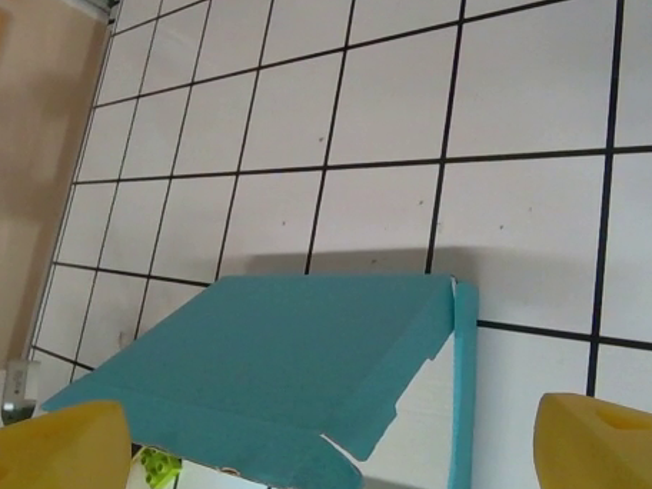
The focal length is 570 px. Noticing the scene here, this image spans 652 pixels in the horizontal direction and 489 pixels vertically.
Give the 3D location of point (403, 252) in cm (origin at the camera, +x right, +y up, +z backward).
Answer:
(5.0, -0.5, -37.0)

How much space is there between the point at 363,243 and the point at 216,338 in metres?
0.12

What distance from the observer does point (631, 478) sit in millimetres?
67

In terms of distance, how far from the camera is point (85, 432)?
8.0 centimetres

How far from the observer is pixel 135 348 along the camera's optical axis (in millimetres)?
350

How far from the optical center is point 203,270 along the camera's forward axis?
49.3cm

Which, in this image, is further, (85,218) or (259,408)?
(85,218)

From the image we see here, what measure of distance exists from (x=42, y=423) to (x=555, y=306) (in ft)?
0.91

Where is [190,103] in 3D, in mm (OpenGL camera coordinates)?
(-137, 143, -563)

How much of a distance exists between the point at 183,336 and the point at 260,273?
113 mm

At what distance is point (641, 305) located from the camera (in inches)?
10.97

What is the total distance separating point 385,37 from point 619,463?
0.39 m

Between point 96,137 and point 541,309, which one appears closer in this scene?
point 541,309

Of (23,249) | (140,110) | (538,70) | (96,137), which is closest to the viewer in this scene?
(538,70)

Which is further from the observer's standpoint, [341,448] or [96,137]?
[96,137]

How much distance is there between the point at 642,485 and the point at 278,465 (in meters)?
0.17

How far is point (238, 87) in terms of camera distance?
0.52 metres

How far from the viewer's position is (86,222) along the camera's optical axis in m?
0.65

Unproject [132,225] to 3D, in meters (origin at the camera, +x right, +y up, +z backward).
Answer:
(-0.202, 0.020, -0.583)

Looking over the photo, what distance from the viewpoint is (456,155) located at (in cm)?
36.0

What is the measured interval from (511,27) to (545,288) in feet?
0.55

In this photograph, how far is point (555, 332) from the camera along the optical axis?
0.987ft

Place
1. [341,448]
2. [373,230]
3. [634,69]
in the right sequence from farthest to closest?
[373,230]
[634,69]
[341,448]
